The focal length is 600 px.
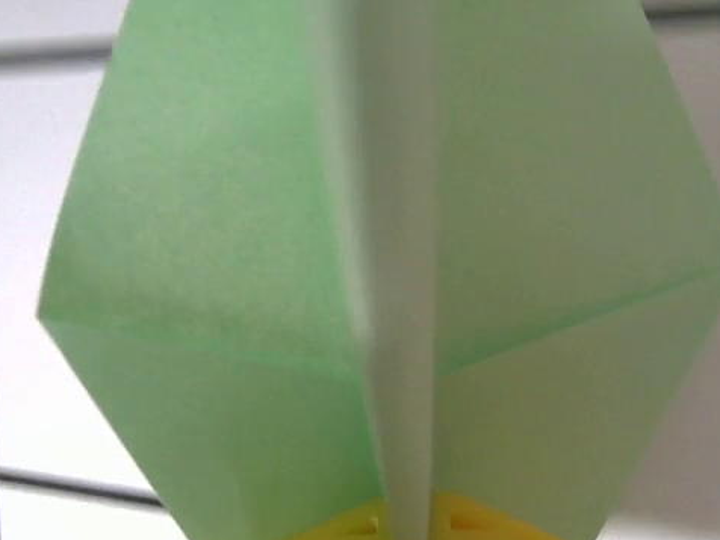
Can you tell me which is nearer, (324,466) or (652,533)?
(324,466)

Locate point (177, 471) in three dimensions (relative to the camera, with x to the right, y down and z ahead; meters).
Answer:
(-0.024, 0.026, 0.078)

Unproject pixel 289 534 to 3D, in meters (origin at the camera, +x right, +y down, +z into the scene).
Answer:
(-0.010, 0.038, 0.085)

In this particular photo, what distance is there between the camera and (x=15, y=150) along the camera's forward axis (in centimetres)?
14.5

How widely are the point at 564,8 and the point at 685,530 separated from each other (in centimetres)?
9.2

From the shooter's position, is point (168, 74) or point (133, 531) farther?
point (133, 531)

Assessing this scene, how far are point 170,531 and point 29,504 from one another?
41 mm

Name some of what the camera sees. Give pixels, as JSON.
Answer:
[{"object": "paper plane", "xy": [386, 242]}]

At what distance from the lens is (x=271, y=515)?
8.3cm

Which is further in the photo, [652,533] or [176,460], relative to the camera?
[652,533]

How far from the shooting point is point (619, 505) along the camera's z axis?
105mm

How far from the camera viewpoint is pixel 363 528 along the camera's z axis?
0.078m

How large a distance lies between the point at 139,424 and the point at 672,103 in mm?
92

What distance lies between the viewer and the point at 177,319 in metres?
0.067

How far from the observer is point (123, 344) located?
0.217 feet

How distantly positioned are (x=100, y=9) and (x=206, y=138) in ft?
0.271

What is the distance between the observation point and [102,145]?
0.071m

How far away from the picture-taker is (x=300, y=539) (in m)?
0.074
